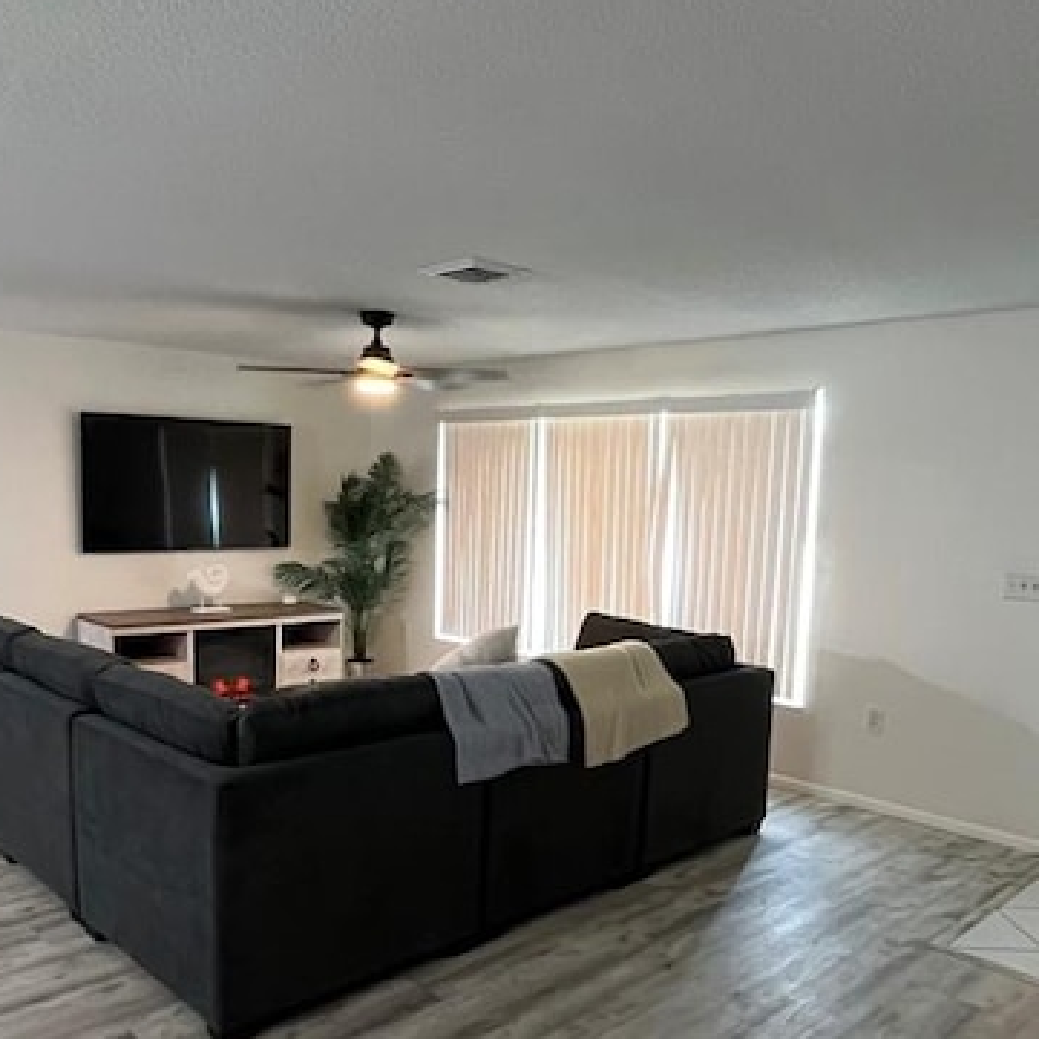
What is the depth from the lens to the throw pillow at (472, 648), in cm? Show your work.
Edge pixels: (434, 661), (518, 649)
Real size across the view ≈ 32.5 cm
Size in the image = √((518 - 434)² + (661 - 649)²) = 85 px
Focal length ≈ 1000 px
Distance = focal length × real size / size in the image = 1000 × 32.5 / 85 = 382.4 cm
